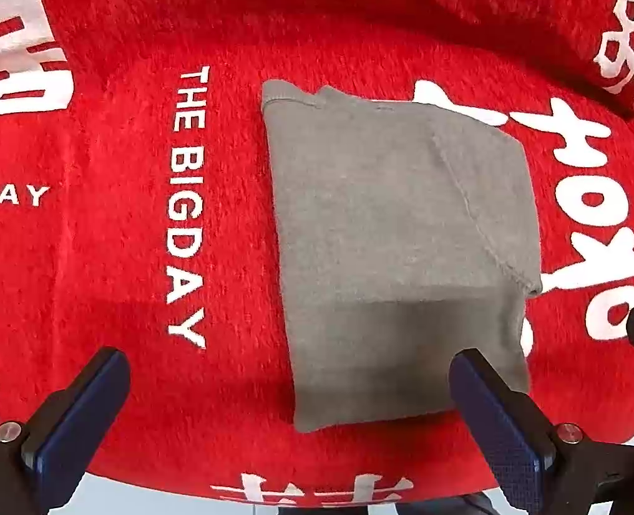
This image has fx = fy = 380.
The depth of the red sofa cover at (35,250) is 34 cm.
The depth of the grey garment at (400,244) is 30 cm.
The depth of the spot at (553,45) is 35 cm.
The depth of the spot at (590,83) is 39 cm.
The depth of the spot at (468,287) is 30 cm.
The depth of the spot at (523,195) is 32 cm.
